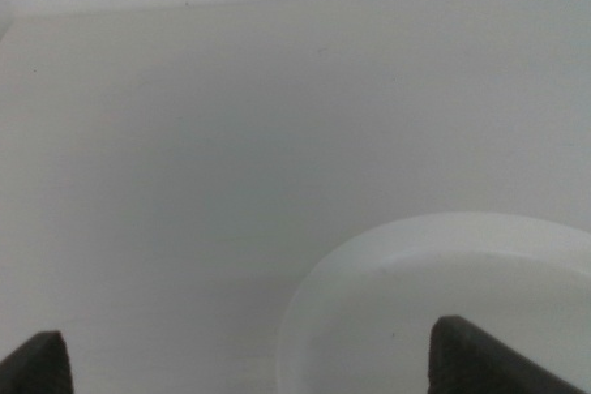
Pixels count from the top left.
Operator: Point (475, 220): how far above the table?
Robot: 0.016 meters
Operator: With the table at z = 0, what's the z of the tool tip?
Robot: 0.119 meters
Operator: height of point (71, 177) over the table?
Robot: 0.000 meters
